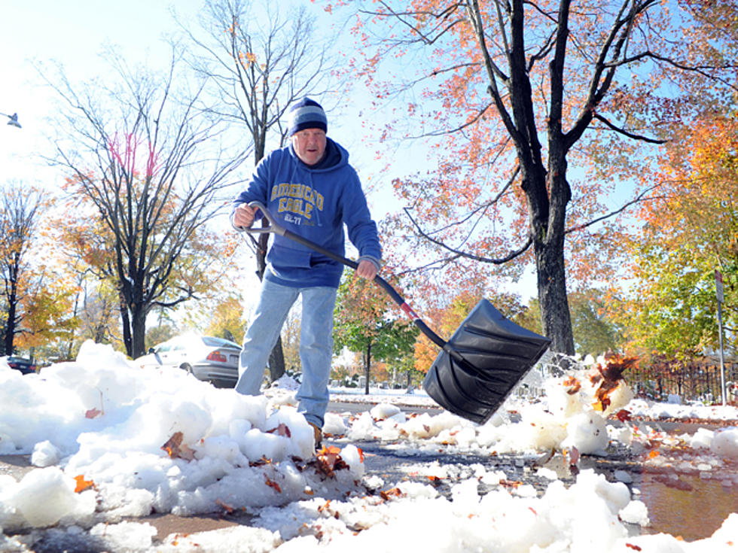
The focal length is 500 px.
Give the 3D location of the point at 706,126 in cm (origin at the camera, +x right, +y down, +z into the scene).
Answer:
(618, -274, 923)

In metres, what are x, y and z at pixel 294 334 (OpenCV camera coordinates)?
(-7.16, 5.60, 48.69)

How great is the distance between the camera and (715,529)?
5.70ft

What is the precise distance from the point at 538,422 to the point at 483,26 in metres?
7.92

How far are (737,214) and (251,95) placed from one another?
54.5 ft

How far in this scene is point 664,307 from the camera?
18.9 m

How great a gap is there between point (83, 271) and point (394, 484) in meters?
23.4

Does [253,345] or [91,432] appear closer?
[91,432]

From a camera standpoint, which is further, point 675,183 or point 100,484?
point 675,183

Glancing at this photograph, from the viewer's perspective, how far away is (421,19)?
32.1ft

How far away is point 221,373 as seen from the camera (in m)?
12.7

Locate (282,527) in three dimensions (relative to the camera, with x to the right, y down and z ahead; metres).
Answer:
(-0.27, 0.78, 1.57)

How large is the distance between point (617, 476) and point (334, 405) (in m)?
8.03

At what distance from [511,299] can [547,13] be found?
5.98 meters

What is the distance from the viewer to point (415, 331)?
34406 mm

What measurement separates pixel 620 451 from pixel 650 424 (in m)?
2.48

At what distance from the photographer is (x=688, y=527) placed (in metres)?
1.76

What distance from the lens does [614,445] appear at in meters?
3.91

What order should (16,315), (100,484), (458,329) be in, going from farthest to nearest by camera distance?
(16,315) → (458,329) → (100,484)

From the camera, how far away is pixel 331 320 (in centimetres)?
327

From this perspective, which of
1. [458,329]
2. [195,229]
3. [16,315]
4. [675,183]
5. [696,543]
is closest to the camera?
[696,543]

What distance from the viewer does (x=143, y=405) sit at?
2117mm
